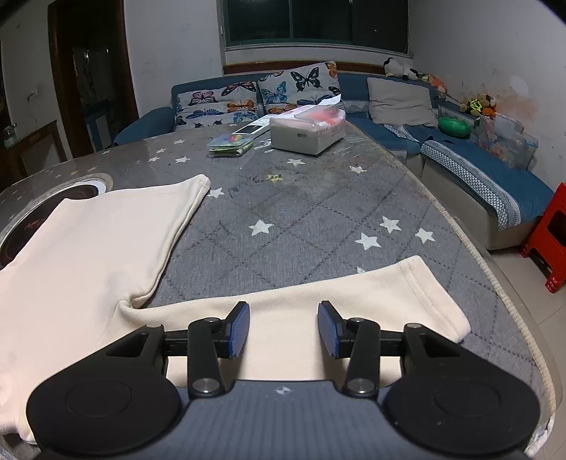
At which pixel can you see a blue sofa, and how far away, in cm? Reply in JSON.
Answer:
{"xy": [460, 156], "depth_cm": 122.2}

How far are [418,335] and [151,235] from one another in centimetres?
24.1

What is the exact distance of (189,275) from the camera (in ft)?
0.679

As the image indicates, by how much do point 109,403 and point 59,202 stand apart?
509mm

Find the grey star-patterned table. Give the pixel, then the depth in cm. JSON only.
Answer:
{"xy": [301, 212], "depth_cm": 27.0}

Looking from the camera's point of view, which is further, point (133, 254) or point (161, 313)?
point (133, 254)

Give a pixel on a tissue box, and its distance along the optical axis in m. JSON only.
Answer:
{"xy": [308, 131], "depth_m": 0.367}

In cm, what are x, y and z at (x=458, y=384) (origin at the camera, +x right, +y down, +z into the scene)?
(4.3, 3.4, 4.7)

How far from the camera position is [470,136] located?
4.916ft

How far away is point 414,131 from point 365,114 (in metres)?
0.468

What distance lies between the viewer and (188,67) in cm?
167.9

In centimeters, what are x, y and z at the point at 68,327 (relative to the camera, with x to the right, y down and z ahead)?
(-17.1, 6.6, 15.0)

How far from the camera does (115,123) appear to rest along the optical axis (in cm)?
284.8

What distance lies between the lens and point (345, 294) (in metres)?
0.177

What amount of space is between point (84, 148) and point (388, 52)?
11.161 ft

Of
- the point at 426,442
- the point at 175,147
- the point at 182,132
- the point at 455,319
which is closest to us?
the point at 426,442

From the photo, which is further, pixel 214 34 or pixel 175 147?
pixel 214 34

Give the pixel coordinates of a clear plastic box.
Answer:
(232, 143)

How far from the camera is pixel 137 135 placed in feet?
4.109

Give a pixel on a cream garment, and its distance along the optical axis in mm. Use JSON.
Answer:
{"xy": [99, 248], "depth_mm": 231}

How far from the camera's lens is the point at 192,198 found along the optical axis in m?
0.275

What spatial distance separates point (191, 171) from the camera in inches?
14.50

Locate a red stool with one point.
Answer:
(548, 241)
